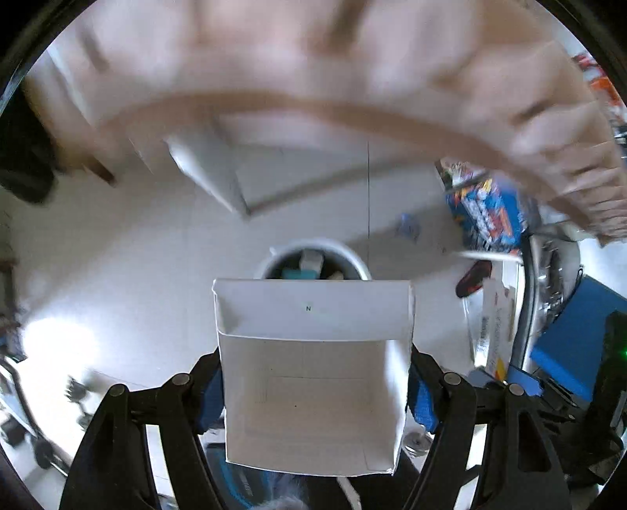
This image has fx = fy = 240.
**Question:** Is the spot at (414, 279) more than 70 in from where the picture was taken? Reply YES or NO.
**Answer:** NO

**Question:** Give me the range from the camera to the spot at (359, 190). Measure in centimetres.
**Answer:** 75.2 cm

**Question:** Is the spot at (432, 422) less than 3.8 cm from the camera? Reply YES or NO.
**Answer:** NO

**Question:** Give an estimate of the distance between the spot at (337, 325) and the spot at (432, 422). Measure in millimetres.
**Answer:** 50 mm

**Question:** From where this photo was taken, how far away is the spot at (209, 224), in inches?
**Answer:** 26.7 in

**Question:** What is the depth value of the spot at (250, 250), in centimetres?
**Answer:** 70.0 cm

